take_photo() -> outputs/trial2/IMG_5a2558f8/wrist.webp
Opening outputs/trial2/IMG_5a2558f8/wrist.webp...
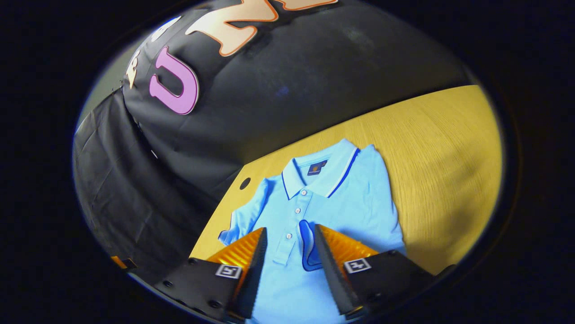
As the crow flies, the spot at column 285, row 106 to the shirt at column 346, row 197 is 28.5 cm.
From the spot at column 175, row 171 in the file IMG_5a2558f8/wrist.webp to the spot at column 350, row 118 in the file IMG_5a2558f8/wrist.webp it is 74.8 cm.
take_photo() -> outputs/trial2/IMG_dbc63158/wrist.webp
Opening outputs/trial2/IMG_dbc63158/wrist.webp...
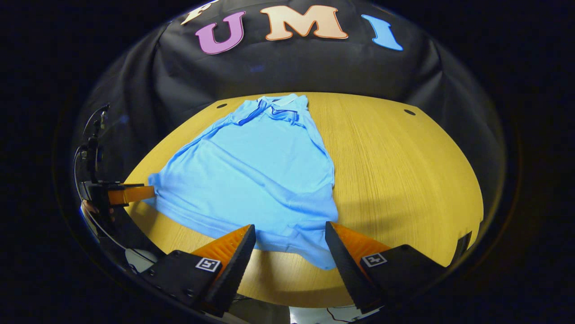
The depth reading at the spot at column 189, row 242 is 13.8 cm.
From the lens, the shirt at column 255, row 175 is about 21.9 cm away.
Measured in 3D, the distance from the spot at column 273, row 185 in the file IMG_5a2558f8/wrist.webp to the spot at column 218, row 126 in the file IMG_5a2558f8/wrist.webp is 30.0 cm.
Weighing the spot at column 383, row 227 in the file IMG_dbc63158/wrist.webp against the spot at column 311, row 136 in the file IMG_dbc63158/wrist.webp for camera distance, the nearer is the spot at column 383, row 227 in the file IMG_dbc63158/wrist.webp.
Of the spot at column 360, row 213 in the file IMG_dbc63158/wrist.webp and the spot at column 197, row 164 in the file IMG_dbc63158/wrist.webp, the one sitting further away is the spot at column 197, row 164 in the file IMG_dbc63158/wrist.webp.
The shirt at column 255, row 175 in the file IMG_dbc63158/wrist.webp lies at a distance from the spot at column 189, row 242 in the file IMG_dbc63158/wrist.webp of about 15.7 cm.
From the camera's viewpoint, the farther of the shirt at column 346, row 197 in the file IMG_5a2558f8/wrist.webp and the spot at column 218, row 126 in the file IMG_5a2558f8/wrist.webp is the spot at column 218, row 126 in the file IMG_5a2558f8/wrist.webp.
